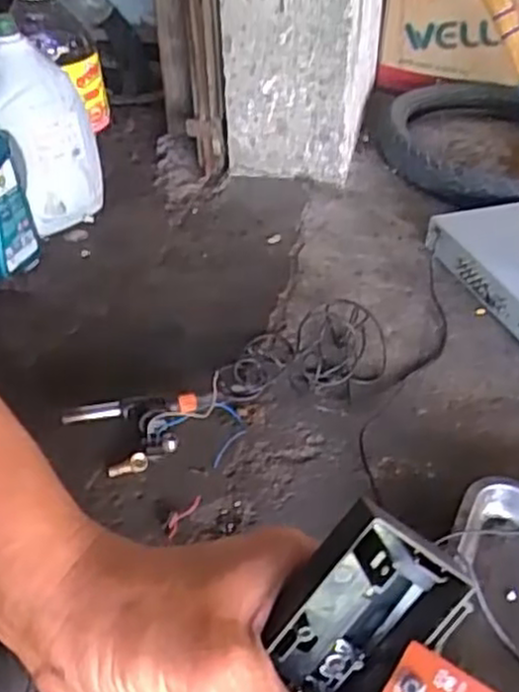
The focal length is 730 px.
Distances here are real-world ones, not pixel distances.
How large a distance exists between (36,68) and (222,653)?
3.467 feet

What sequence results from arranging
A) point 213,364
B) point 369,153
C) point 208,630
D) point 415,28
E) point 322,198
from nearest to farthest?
point 208,630
point 213,364
point 322,198
point 369,153
point 415,28

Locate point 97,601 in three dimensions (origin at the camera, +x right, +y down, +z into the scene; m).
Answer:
(-0.055, 0.088, 0.256)

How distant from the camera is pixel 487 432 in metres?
0.88

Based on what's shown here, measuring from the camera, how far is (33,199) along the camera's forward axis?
1.19 m

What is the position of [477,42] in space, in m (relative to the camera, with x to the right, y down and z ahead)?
(0.472, -0.651, 1.572)

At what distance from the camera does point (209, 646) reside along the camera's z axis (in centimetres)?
23.9

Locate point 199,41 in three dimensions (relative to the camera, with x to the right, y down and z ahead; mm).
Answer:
(-92, -489, 1234)

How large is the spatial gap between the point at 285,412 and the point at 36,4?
2.562ft

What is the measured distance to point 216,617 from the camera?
24.9cm

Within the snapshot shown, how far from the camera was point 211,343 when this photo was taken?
38.91 inches

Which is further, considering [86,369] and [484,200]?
[484,200]

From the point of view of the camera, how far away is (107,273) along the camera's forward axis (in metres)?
1.11

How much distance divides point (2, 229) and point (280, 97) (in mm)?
497

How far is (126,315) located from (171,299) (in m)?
0.07

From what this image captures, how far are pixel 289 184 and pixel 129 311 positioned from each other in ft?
1.43

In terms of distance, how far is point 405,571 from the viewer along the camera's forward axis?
0.903 feet

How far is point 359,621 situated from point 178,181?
1.18 meters

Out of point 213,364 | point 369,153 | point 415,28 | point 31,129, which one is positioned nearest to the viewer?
point 213,364

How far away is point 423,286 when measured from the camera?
1088 mm

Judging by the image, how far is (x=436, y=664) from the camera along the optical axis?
25.4cm

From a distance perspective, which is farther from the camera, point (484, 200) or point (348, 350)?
point (484, 200)

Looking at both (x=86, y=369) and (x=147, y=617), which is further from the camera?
(x=86, y=369)
